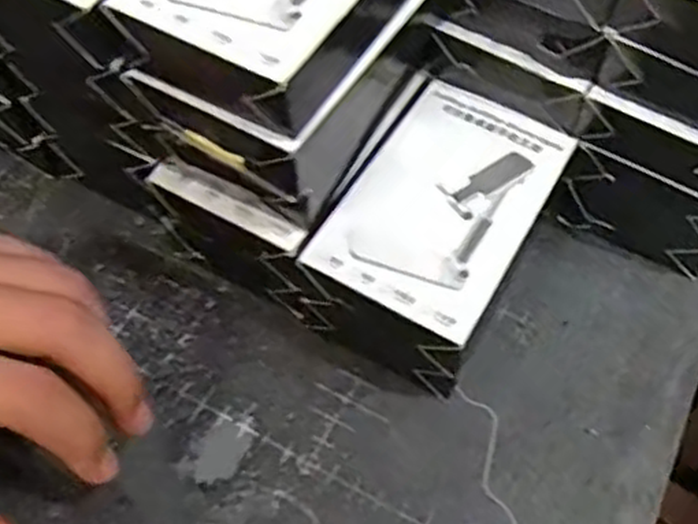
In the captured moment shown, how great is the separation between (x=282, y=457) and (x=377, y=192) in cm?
11.0

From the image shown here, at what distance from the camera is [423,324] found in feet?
0.963

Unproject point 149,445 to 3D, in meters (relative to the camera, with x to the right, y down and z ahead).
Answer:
(-0.078, 0.071, 0.323)

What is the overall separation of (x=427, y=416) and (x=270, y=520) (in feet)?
0.240

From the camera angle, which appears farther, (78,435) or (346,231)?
(346,231)

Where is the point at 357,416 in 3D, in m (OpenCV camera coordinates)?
(0.004, 0.062, 0.331)

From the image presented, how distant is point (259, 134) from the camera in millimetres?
269

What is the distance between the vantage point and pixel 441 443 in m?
0.323

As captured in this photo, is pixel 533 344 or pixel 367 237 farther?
pixel 533 344

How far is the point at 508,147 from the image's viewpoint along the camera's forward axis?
0.335 m

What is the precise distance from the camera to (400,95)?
1.145 feet

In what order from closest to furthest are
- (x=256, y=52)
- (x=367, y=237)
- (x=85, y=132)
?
(x=256, y=52) → (x=367, y=237) → (x=85, y=132)

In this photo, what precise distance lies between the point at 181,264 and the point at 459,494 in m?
0.156

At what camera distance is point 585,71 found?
1.034 feet

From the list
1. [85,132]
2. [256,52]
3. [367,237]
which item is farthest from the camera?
[85,132]

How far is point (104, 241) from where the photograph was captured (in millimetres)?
373

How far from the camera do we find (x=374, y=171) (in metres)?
0.326

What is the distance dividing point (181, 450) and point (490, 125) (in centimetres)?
18.3

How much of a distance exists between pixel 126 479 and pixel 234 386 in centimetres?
5.3

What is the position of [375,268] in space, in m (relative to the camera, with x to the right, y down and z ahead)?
(0.010, 0.002, 0.302)

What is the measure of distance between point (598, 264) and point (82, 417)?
234mm

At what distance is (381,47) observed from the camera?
290mm
